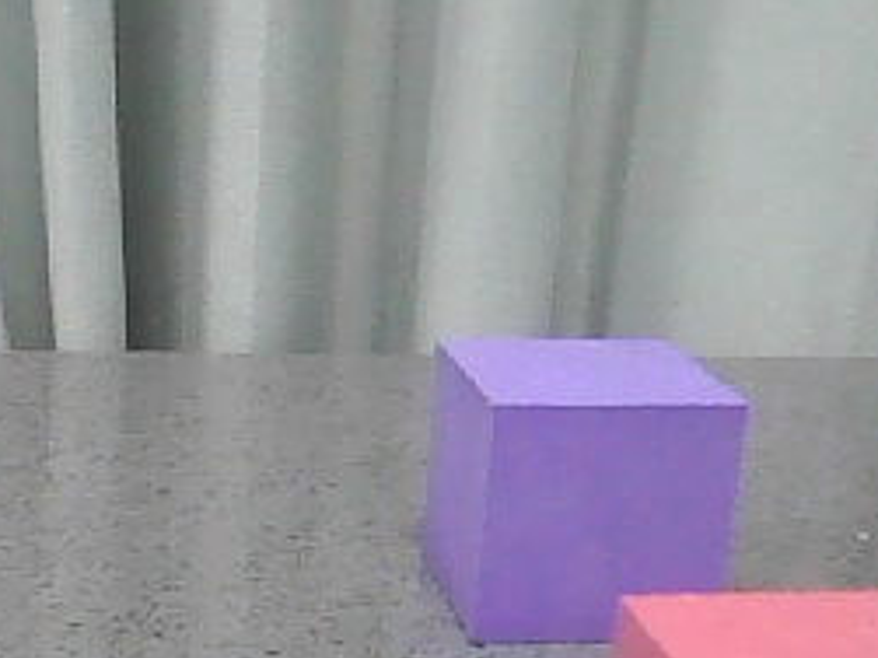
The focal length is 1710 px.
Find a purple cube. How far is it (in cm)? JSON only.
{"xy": [582, 449], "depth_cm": 39.2}
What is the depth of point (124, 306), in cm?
67.0
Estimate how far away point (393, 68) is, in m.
0.656
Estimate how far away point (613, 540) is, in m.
0.401
